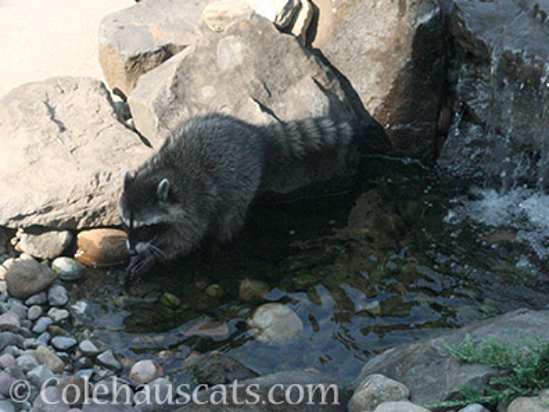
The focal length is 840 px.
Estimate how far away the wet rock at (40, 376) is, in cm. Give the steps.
Opposite edges: (30, 382), (47, 367)
Real size ≈ 11.0 cm
Size in the image = √((47 − 30)² + (382 − 367)²) = 23 px
Depth = focal length × real size ÷ size in the image = 840 × 11.0 ÷ 23 = 401.7 cm
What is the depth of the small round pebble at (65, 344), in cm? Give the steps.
Opposite edges: (50, 342), (77, 344)
Real size ≈ 14.1 cm
Size in the image = √((77 − 50)² + (344 − 342)²) = 27 px
Depth = focal length × real size ÷ size in the image = 840 × 14.1 ÷ 27 = 438.7 cm
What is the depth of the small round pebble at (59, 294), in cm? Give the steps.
Opposite edges: (57, 284), (57, 307)
Real size ≈ 13.2 cm
Size in the image = 307 − 284 = 23 px
Depth = focal length × real size ÷ size in the image = 840 × 13.2 ÷ 23 = 482.1 cm
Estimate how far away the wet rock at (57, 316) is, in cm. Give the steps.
Opposite edges: (47, 314), (68, 316)
Real size ≈ 12.2 cm
Size in the image = √((68 − 47)² + (316 − 314)²) = 21 px
Depth = focal length × real size ÷ size in the image = 840 × 12.2 ÷ 21 = 488.0 cm
